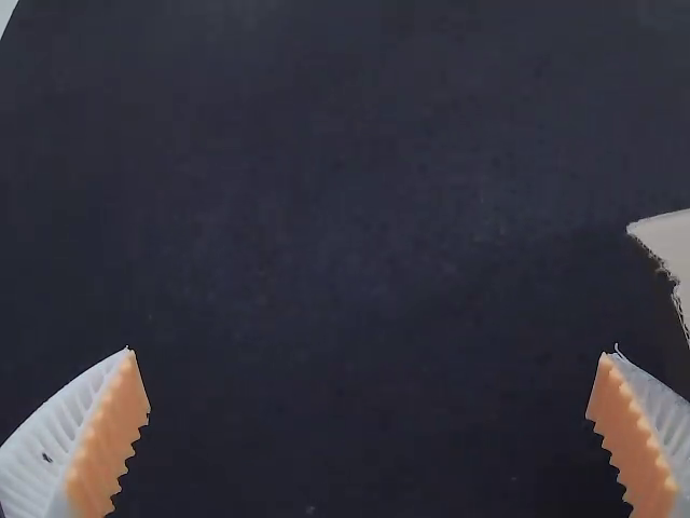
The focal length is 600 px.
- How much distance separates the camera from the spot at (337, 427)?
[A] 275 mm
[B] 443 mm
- [A]
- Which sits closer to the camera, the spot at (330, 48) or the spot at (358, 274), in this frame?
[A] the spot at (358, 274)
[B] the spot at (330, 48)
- [A]
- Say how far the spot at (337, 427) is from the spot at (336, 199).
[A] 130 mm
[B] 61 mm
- [A]
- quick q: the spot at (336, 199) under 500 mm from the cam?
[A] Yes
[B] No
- [A]
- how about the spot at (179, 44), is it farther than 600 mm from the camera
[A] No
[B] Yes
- [A]
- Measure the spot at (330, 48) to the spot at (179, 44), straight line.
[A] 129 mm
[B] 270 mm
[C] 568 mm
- [A]
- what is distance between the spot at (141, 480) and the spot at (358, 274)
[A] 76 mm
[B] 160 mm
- [B]
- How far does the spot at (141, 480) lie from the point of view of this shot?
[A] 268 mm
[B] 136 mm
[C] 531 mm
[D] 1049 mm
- [A]
